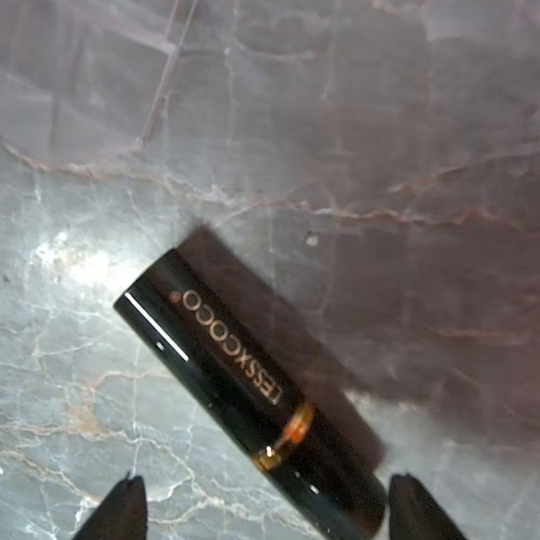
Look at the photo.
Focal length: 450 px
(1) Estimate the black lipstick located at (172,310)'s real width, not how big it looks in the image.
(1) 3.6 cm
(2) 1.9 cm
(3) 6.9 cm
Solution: 2
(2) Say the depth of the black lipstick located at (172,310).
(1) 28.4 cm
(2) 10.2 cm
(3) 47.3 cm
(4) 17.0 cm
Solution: 2
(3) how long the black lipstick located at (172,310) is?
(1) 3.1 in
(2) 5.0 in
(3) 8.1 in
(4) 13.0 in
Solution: 1
